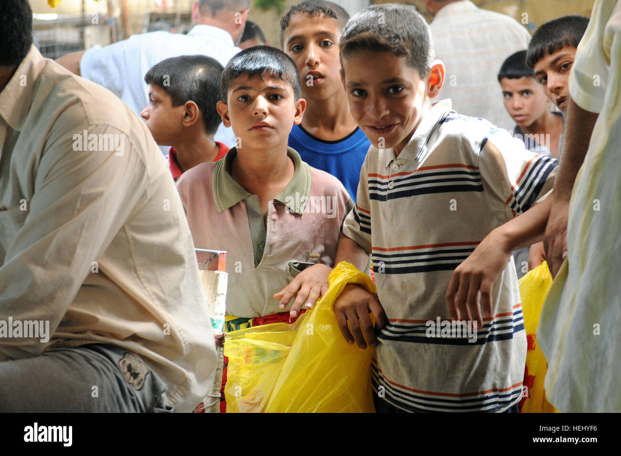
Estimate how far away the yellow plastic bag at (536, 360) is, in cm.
134.9
